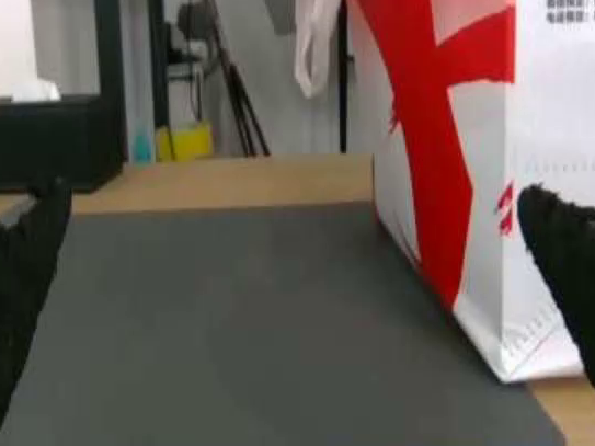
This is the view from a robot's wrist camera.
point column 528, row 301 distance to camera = 308 millimetres
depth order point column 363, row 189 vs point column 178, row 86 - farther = point column 178, row 86
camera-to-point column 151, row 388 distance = 320 millimetres
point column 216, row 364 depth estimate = 341 millimetres
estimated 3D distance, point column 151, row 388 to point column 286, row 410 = 83 millimetres
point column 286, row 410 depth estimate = 302 millimetres
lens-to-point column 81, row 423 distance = 291 millimetres
